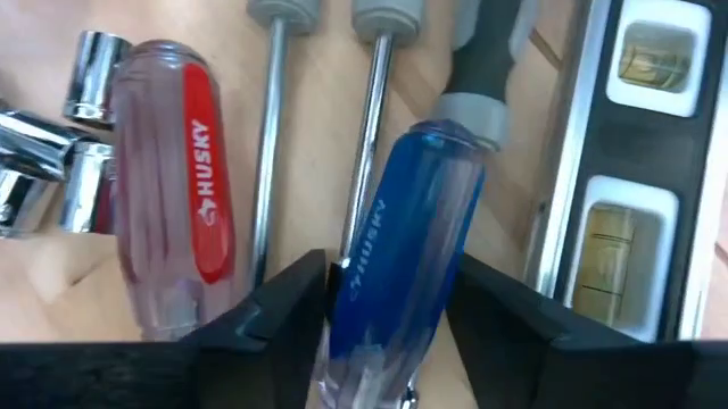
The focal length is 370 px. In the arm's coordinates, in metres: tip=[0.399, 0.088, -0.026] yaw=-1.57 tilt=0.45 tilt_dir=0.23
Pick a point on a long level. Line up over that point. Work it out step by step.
Long level: at (631, 170)
Where the gripper would land: (397, 263)
Error right in the image ~ 0.052 m
Error up in the image ~ 0.023 m
Image right, in the arm's axes = (cos(yaw), sin(yaw)) = (cos(-1.57), sin(-1.57)) = (0.001, -1.000)
Image up, in the arm's axes = (-sin(yaw), cos(yaw)) = (1.000, 0.001)
Move = error right * image right + error up * image up = 0.052 * (0.001, -1.000) + 0.023 * (1.000, 0.001) = (0.023, -0.052) m
Target = tip + move = (0.399, 0.088) + (0.023, -0.052) = (0.422, 0.036) m
Length of the move = sqrt(0.023**2 + (-0.052)**2) = 0.057 m
Lined up before moving (within 0.02 m)? 0.057 >= 0.02, so no
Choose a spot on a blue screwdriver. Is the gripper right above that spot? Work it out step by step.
Blue screwdriver: at (393, 243)
Where the gripper would land: (397, 263)
Error right in the image ~ -0.001 m
Error up in the image ~ 0.007 m
Image right, in the arm's axes = (cos(yaw), sin(yaw)) = (cos(-1.57), sin(-1.57)) = (0.001, -1.000)
Image up, in the arm's axes = (-sin(yaw), cos(yaw)) = (1.000, 0.001)
Move = error right * image right + error up * image up = -0.001 * (0.001, -1.000) + 0.007 * (1.000, 0.001) = (0.007, 0.001) m
Target = tip + move = (0.399, 0.088) + (0.007, 0.001) = (0.406, 0.089) m
Length of the move = sqrt(0.007**2 + 0.001**2) = 0.007 m
Lined up (within 0.02 m)? 0.007 < 0.02, so yes
